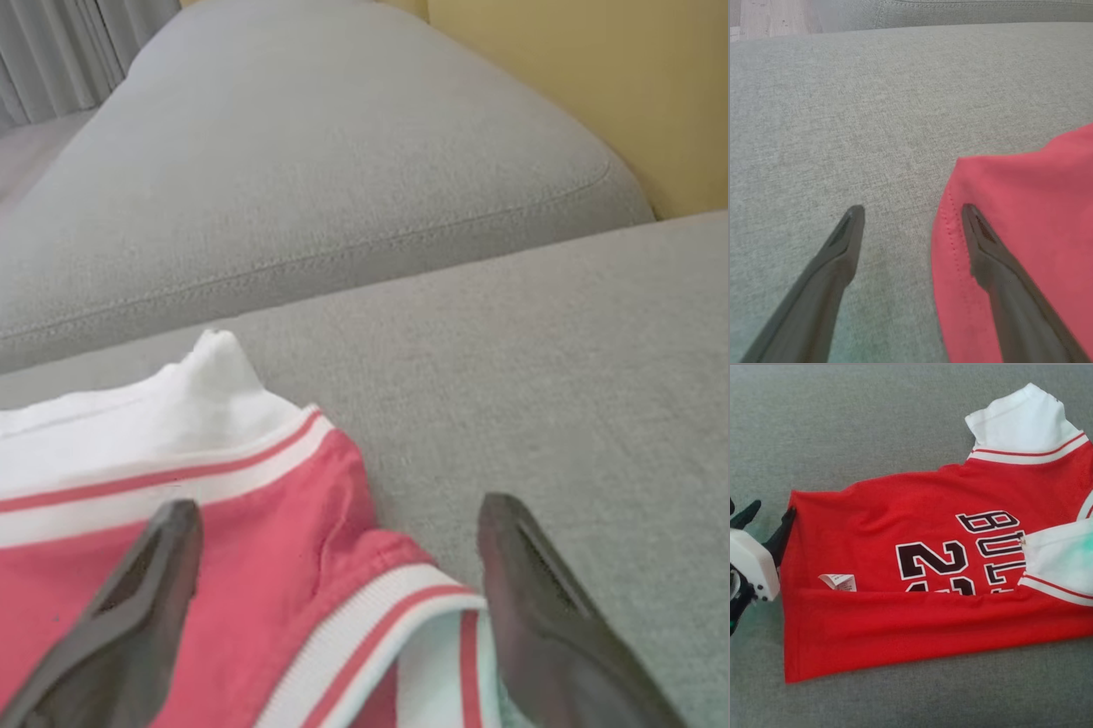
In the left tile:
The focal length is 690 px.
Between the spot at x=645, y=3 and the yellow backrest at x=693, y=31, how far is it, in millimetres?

They're about 61 mm apart.

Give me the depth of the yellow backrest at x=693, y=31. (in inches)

Somewhere near 18.4 in.

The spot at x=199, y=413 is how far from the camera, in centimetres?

I'd say 20.9 cm.

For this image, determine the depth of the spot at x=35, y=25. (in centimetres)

Depth: 313.8 cm.

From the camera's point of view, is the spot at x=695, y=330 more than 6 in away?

yes

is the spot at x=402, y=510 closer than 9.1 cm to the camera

no

